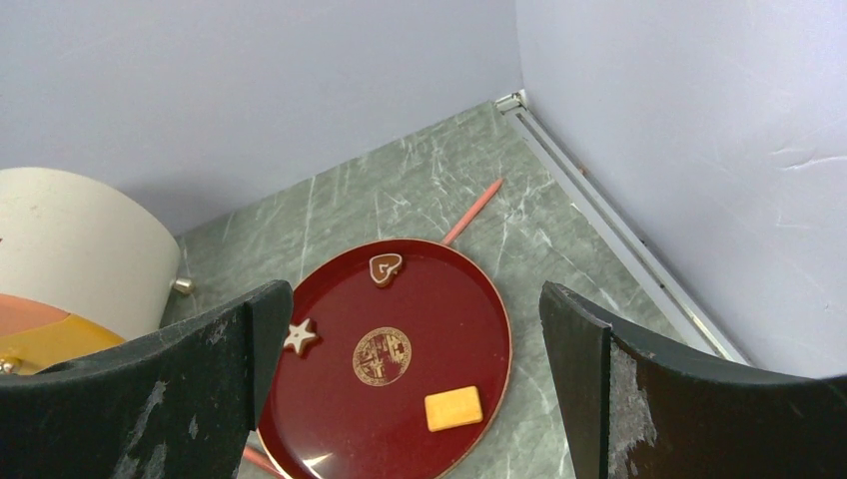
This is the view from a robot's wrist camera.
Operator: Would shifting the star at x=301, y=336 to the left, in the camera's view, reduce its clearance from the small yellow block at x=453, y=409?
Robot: no
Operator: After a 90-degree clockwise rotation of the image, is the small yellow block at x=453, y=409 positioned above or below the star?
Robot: below
